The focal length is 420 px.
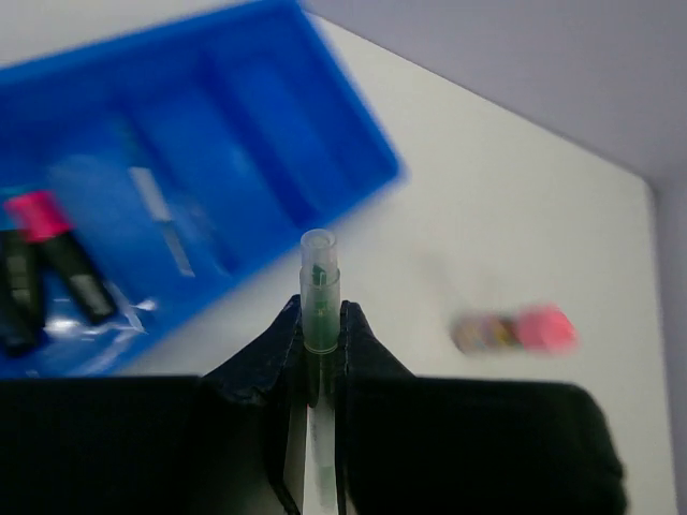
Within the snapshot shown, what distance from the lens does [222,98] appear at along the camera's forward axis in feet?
1.251

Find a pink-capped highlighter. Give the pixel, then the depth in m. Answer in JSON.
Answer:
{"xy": [53, 239], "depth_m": 0.302}

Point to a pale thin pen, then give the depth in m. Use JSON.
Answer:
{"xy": [162, 215], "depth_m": 0.361}

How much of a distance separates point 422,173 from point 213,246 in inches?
10.62

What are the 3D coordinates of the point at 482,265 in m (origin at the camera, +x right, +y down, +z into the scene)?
(0.174, 0.005, 0.528)

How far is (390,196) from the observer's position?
48.5 centimetres

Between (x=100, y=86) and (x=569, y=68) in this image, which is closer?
(x=100, y=86)

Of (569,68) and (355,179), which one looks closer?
(355,179)

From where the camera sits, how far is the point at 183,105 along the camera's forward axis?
39.0 cm

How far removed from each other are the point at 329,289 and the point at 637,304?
0.728 metres

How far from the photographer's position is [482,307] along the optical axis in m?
0.514

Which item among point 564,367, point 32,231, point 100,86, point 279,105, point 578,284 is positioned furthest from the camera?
point 578,284

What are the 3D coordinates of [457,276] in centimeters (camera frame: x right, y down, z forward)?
(13.7, 1.8, 50.7)

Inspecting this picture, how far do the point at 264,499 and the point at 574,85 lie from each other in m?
0.640

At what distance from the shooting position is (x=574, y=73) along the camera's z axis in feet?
1.739

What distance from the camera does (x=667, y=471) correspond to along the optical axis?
61.2 centimetres

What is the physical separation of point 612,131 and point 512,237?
10.04 inches

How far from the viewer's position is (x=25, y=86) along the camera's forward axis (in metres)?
0.272

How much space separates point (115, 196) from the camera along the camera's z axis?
0.350m
